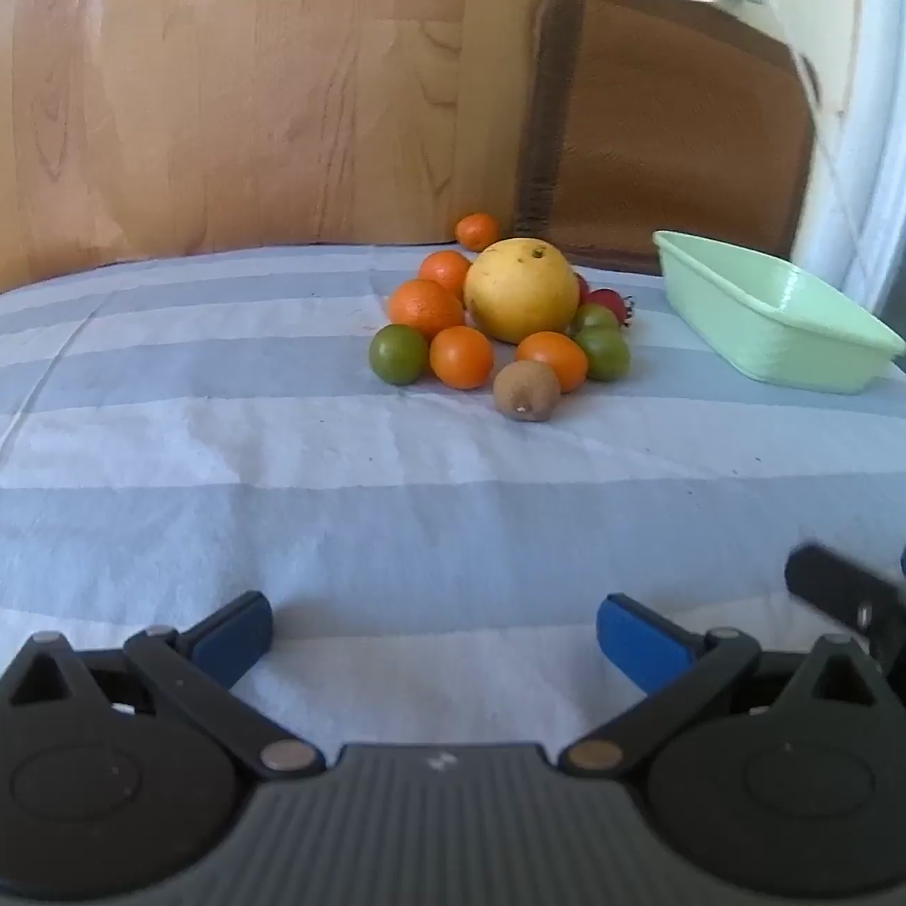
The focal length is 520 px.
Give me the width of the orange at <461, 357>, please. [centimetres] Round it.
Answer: 3
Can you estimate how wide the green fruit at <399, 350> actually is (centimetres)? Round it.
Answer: 3
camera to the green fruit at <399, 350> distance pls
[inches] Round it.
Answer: 9
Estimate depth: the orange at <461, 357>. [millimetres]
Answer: 230
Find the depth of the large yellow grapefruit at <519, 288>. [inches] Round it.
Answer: 10
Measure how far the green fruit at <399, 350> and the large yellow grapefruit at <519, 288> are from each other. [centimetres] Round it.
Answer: 7
